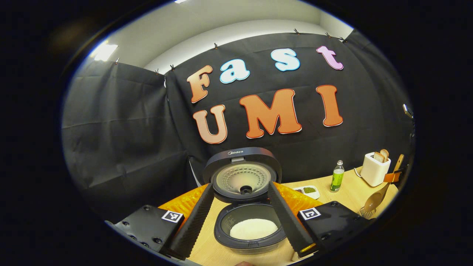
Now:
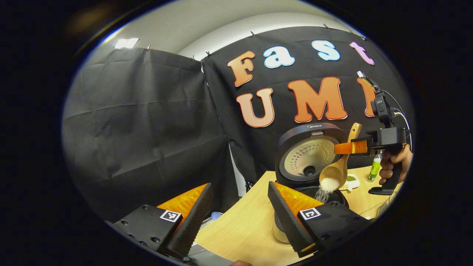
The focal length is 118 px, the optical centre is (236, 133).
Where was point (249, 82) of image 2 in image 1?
[204, 99]
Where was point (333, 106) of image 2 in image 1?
[285, 120]
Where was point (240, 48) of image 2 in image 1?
[200, 62]
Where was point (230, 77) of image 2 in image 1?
[188, 92]
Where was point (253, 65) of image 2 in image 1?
[209, 81]
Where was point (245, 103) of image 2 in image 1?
[201, 120]
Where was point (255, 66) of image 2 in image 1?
[211, 81]
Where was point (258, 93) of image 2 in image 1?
[211, 110]
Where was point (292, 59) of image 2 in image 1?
[247, 72]
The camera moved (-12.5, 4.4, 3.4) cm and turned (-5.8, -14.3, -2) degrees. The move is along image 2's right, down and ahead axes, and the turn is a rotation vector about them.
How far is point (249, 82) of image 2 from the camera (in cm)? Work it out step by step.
Same point in image 1: (204, 99)
Lens distortion: too large to triangulate
Estimated depth ≈ 84.9 cm
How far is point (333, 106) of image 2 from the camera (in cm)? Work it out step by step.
Same point in image 1: (285, 120)
Lens distortion: too large to triangulate
Estimated depth ≈ 51.4 cm
